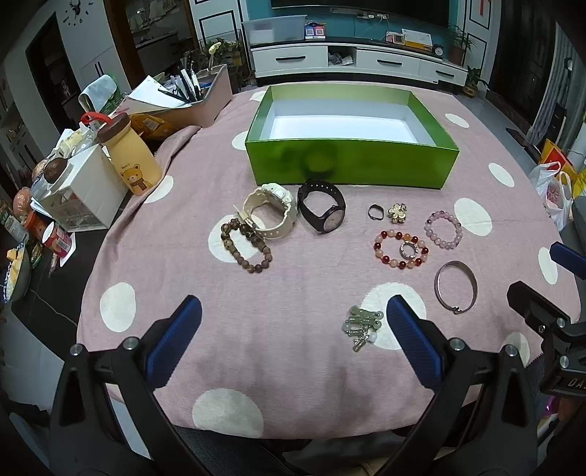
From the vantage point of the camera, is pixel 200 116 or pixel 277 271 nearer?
pixel 277 271

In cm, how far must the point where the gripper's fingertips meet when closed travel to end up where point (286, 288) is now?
9.5

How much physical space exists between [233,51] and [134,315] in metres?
2.044

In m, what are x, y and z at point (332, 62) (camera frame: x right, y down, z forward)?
(0.330, -1.414, 1.470)

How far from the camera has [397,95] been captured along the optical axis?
1.126 ft

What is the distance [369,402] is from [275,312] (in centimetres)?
12.8

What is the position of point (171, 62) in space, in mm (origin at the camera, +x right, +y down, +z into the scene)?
(-1880, -2632, 2369)

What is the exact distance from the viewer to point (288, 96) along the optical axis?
1.225ft

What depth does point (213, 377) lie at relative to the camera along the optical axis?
0.174 metres

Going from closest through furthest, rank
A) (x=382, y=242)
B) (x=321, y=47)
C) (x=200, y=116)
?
(x=382, y=242) → (x=200, y=116) → (x=321, y=47)

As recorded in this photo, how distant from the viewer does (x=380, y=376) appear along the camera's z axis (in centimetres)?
16.4

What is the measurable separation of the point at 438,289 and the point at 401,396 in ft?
0.385

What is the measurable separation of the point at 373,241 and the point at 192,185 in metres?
0.272

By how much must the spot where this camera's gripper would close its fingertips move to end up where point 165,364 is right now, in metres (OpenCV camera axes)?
(-0.050, 0.017, -0.064)

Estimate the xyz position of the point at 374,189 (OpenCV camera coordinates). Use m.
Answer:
(0.110, -0.058, 0.287)

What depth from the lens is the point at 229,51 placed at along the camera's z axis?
4.579ft

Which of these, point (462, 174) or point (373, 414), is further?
point (462, 174)

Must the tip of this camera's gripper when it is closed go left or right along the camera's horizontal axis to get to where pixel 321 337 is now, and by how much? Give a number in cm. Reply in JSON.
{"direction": "right", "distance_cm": 2.7}

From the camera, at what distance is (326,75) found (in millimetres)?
1565

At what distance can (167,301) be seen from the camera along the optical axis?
220 millimetres

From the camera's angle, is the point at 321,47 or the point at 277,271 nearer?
the point at 277,271

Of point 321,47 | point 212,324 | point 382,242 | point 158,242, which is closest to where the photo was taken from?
point 212,324

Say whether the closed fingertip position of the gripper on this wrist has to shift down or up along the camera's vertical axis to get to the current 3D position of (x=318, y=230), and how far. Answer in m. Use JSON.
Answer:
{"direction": "up", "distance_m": 0.037}

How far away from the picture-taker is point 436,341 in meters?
0.067

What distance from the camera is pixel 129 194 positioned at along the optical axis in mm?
339

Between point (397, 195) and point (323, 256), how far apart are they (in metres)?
0.138

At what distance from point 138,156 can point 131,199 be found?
83 millimetres
